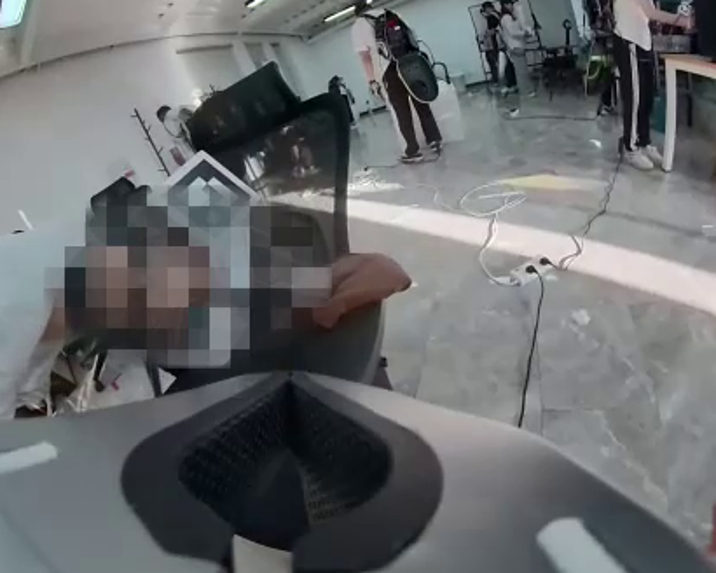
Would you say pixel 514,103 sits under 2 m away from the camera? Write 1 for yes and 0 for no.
0
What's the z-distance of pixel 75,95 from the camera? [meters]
1.324 m
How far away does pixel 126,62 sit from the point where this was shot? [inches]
67.0 in
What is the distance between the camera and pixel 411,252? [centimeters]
153.2 cm
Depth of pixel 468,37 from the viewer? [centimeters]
373.3 cm
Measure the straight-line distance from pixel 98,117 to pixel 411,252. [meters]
3.489 m
